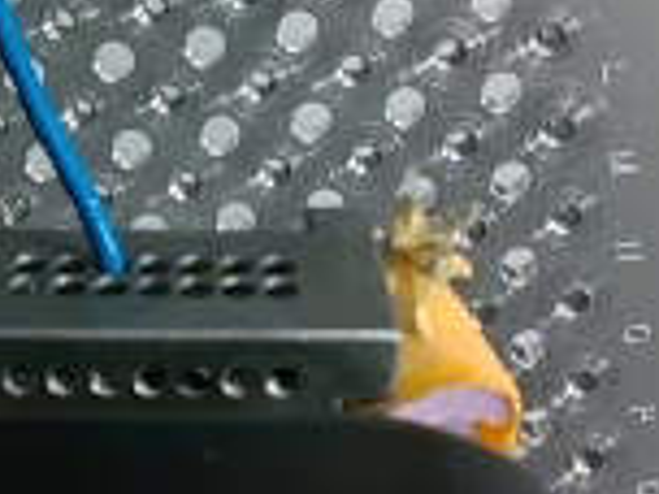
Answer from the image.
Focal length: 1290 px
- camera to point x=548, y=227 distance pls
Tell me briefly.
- 29.2 centimetres.
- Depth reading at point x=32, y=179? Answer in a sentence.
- Its depth is about 28.5 centimetres.
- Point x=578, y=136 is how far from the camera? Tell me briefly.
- Estimated at 28.4 centimetres.
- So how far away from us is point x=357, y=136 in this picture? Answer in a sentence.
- That's 28.3 centimetres.
